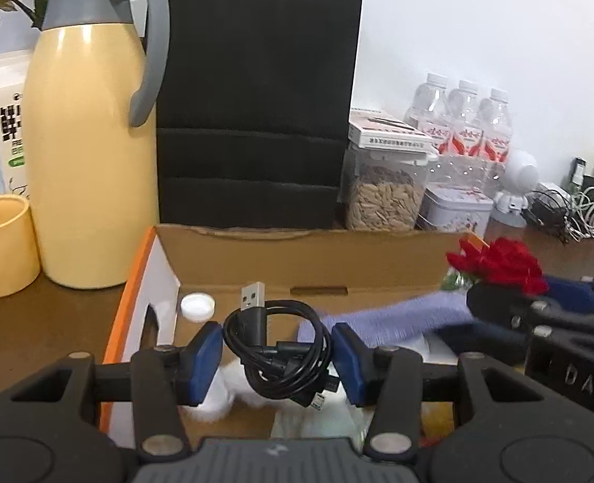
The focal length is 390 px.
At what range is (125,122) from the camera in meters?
0.298

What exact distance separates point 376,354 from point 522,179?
2.057 feet

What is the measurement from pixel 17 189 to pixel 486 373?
46.8 cm

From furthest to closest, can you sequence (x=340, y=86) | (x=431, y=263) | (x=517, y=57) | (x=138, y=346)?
(x=517, y=57) → (x=340, y=86) → (x=431, y=263) → (x=138, y=346)

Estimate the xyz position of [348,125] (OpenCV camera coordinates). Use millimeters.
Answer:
(63, -139, 454)

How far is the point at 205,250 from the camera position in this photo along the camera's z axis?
0.346 m

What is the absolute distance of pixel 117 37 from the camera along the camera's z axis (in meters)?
0.274

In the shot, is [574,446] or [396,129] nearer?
[574,446]

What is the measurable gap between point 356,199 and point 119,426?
0.404 meters

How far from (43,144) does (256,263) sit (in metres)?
0.226

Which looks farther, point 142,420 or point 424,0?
point 424,0

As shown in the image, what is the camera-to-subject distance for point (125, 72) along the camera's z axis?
28.6cm

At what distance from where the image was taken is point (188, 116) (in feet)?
1.420

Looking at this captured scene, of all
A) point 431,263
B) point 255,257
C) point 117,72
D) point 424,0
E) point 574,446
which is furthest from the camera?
point 424,0

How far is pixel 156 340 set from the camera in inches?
10.26

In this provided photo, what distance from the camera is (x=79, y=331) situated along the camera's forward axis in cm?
29.3

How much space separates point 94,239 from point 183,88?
8.17 inches

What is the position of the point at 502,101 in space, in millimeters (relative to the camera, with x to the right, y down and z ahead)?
(345, -229, 555)

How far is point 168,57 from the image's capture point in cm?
39.8

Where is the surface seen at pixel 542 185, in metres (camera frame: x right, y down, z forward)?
(0.469, -0.103, 0.632)

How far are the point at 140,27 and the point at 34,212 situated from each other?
254mm

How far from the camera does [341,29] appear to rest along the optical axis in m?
0.399

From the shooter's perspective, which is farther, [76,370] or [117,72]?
[117,72]
